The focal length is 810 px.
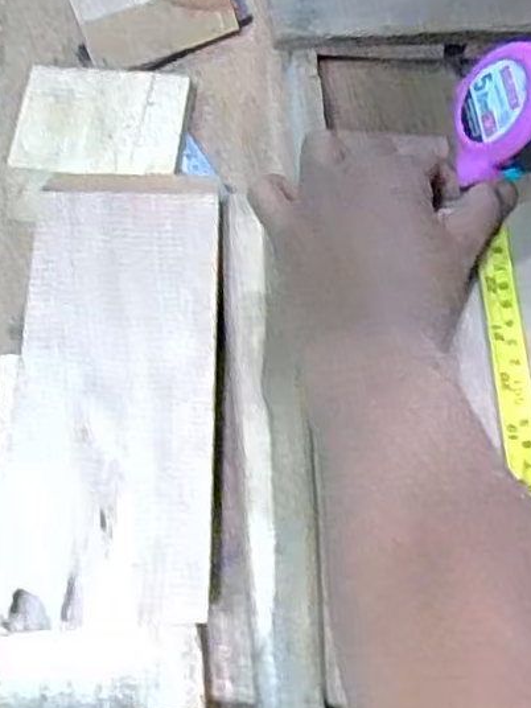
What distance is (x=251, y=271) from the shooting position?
0.47 meters

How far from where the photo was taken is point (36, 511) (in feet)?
1.37

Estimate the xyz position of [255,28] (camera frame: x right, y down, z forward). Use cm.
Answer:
(-0.7, -23.2, 55.9)

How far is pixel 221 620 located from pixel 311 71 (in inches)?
11.97

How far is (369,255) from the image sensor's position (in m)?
0.35

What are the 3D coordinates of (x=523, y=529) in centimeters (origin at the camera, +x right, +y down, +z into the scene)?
(6.6, 4.4, 21.1)

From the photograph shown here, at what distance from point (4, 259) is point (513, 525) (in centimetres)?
39.7

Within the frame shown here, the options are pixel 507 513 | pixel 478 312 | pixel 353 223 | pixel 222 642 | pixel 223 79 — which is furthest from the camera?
pixel 223 79

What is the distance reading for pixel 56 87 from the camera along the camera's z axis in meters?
0.52

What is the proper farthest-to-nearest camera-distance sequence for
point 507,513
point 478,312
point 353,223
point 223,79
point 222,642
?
point 223,79, point 222,642, point 478,312, point 353,223, point 507,513

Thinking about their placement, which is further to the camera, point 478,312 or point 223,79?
point 223,79

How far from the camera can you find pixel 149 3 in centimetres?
52.9

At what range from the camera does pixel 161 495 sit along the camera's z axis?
41.7cm

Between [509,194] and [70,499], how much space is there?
10.81 inches

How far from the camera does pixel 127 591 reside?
40.3 centimetres

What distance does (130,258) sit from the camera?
45.4cm

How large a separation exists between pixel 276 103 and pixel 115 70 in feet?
0.37

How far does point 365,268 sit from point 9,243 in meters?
0.27

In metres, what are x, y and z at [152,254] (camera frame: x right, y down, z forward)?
(-0.064, -0.057, 0.455)

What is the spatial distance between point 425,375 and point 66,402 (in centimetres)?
21.6

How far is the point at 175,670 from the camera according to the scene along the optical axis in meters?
0.42

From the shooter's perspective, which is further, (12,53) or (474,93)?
(12,53)

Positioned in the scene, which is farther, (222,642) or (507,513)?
(222,642)
